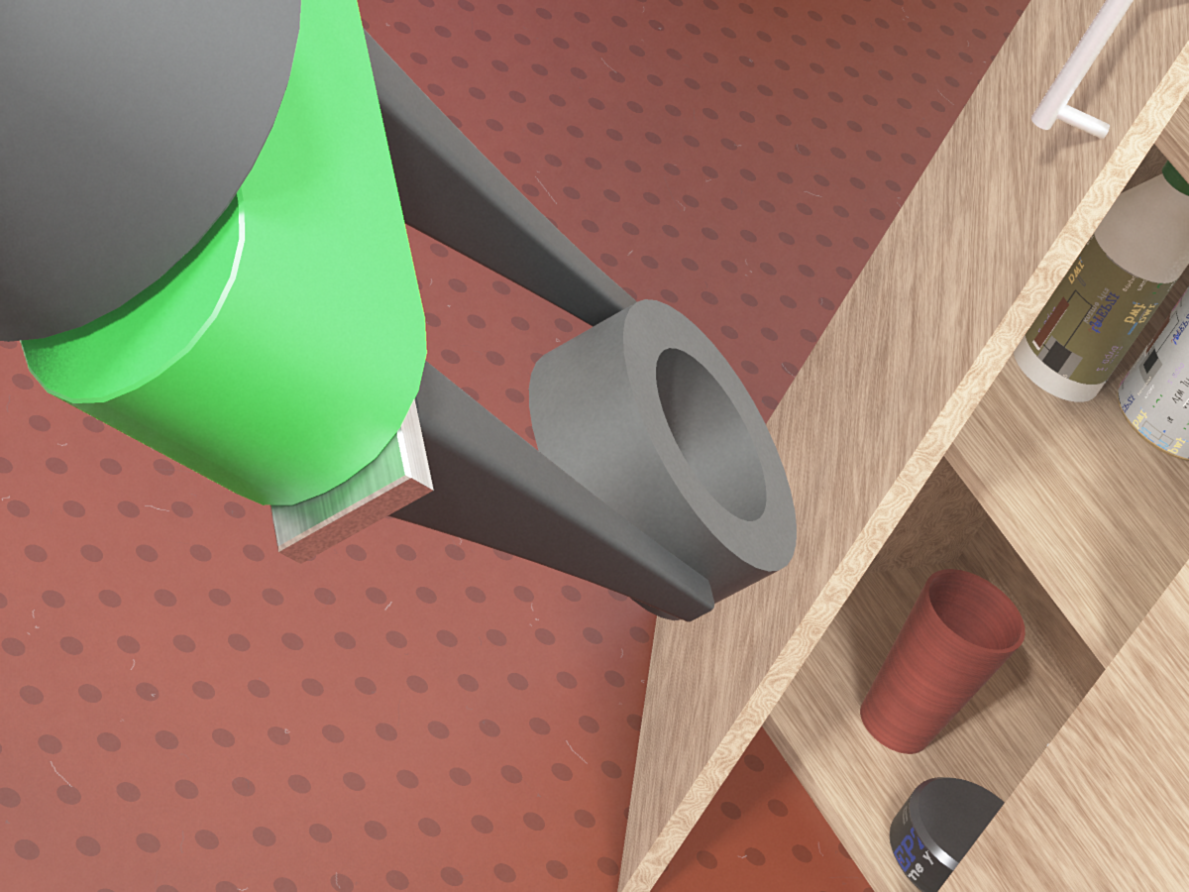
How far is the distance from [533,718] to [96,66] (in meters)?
1.65

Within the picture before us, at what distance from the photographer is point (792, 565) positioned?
188.3cm

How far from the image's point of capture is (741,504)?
1.868 feet

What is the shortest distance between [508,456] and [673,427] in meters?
0.09

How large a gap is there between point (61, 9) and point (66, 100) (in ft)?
0.04

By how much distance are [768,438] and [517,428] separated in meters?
1.66

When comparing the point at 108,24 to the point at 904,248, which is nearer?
the point at 108,24

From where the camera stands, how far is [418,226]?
21.15 inches

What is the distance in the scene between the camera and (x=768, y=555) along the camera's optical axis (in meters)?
0.56

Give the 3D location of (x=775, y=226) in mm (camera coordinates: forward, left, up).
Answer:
(2556, -137, 166)

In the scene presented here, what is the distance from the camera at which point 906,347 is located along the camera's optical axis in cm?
183.9

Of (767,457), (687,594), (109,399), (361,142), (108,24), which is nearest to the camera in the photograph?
(108,24)

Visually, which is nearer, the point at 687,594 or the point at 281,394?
the point at 281,394

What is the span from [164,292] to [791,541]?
0.16m

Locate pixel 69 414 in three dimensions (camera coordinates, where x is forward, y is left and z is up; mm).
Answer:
(2063, 320, 19)

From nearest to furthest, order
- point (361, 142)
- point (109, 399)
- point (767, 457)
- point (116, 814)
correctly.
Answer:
point (109, 399) < point (361, 142) < point (767, 457) < point (116, 814)

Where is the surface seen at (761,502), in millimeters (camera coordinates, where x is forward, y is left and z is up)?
(566, -28, -10)

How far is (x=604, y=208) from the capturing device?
2.48 meters

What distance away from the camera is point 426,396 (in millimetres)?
470

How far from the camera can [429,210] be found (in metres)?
0.53

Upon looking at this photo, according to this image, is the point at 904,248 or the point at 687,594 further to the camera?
the point at 904,248

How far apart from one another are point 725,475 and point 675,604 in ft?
0.14

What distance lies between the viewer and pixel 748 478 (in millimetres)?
572
